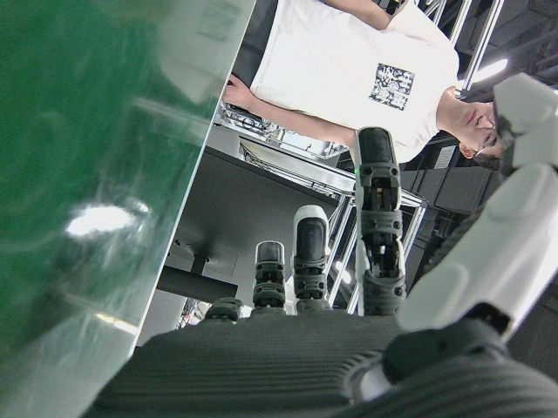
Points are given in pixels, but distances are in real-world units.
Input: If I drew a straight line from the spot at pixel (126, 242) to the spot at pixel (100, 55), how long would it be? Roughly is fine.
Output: About 0.09 metres.
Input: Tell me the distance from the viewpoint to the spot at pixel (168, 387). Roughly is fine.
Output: About 0.07 metres.
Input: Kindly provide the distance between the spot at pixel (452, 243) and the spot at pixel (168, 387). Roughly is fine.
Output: About 0.06 metres.
